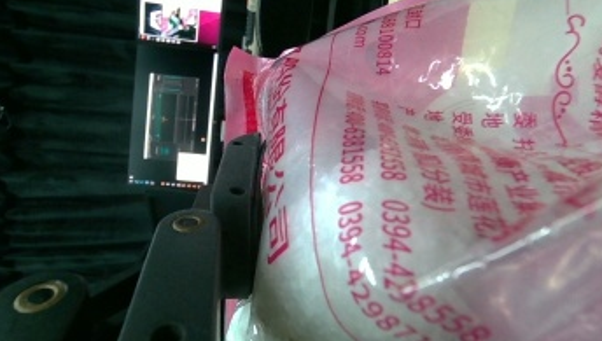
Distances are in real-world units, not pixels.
Measure pixel (79, 56) to pixel (177, 60), straight line. -> About 2.2 ft.
Pixel (84, 39) and pixel (140, 168): distance? -> About 2.8 ft.
depth of pixel (84, 39) -> About 6.6 ft.
What depth would a depth sensor at the camera report for pixel (91, 170)? -> About 6.8 ft.
Straight-line distance, pixel (91, 170) to pixel (104, 39)? -> About 2.4 ft.
Depth of pixel (140, 168) from the viewer? -> About 5.9 ft.
depth of pixel (177, 60) -> About 5.9 ft.
